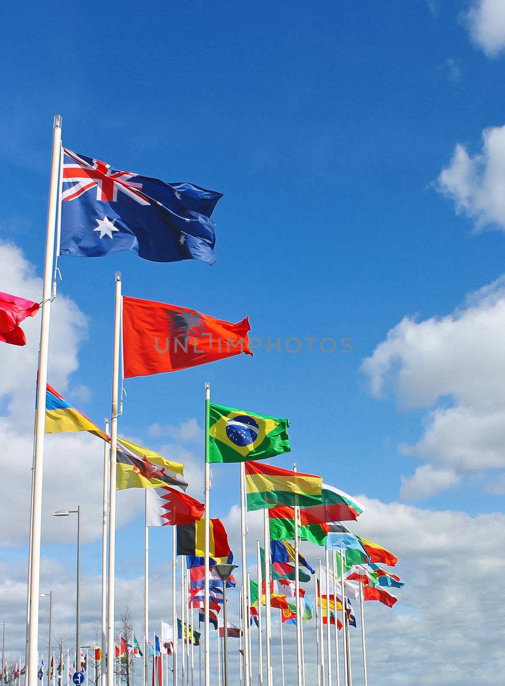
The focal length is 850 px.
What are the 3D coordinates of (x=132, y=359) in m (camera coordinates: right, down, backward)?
(-2.83, 0.38, -20.09)

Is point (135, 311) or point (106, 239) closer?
point (106, 239)

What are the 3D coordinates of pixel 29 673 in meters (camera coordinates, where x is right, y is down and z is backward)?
(-3.62, 5.38, -13.80)

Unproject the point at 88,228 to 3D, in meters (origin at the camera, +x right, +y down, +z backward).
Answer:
(-3.31, -2.32, -17.17)

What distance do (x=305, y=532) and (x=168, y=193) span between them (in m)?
25.4

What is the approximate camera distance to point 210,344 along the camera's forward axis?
20.4 m

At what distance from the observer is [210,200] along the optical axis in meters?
18.7

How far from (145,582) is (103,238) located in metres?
23.9

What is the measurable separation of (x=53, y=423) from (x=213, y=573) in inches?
1051

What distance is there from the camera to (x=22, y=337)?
15836 millimetres

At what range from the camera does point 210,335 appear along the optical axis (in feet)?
67.2

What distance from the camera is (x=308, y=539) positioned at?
40.0m

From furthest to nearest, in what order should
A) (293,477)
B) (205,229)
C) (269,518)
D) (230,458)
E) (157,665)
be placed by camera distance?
(157,665), (269,518), (293,477), (230,458), (205,229)

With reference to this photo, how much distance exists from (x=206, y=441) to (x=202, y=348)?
21.1 feet

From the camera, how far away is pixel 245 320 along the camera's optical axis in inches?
822

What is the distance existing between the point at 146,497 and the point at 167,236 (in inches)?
576

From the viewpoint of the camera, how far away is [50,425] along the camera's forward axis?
20.0m

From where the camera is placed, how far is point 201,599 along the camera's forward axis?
53.1m

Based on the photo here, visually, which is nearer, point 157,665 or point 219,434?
point 219,434

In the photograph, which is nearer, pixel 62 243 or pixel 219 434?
pixel 62 243

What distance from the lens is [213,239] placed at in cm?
1878

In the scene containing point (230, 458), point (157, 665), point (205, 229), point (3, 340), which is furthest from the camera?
point (157, 665)

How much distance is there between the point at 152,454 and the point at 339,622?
46.4 metres
